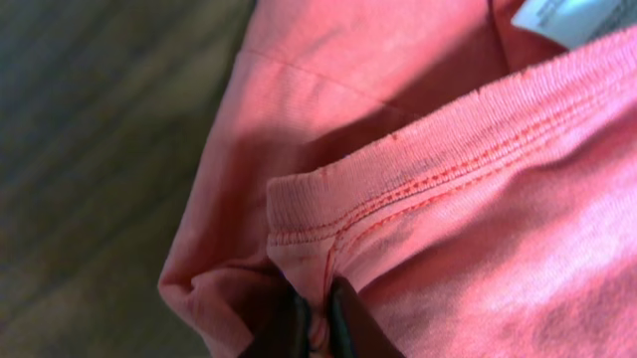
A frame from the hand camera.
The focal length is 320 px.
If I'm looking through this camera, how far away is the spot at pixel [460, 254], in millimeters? About 92 millimeters.
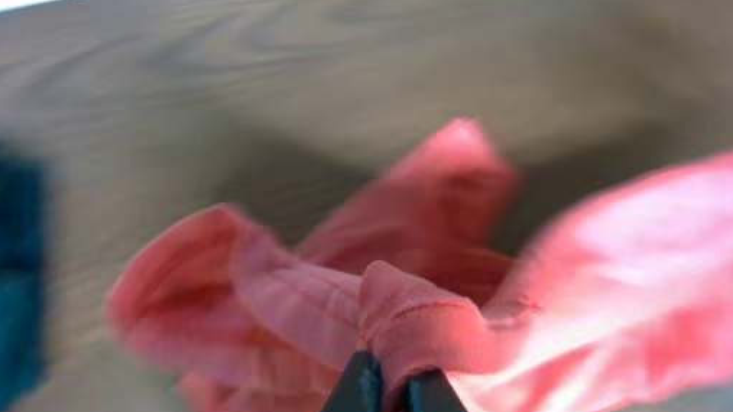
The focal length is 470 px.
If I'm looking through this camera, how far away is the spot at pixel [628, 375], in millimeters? About 403 millimeters.
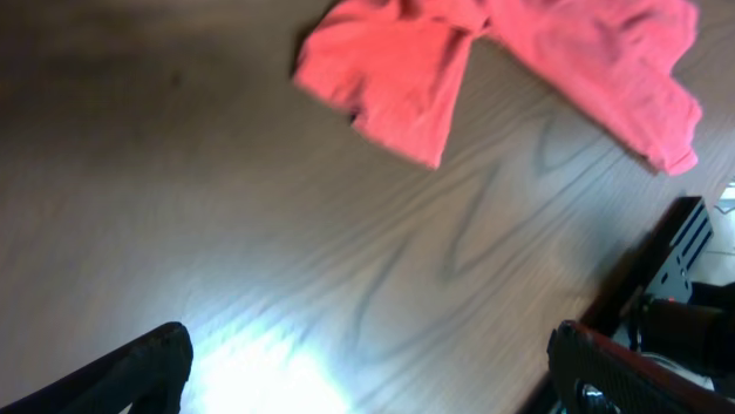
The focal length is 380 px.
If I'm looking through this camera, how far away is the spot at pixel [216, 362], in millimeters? About 218 millimeters.
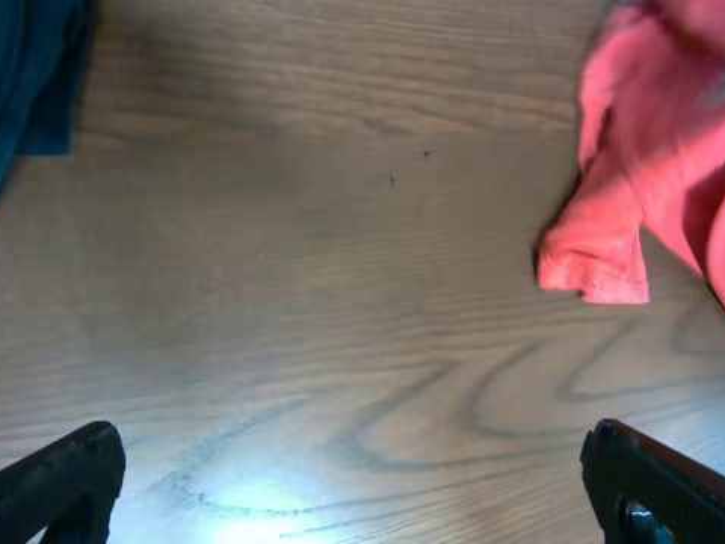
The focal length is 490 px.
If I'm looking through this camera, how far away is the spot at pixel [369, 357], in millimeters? About 350 millimeters.
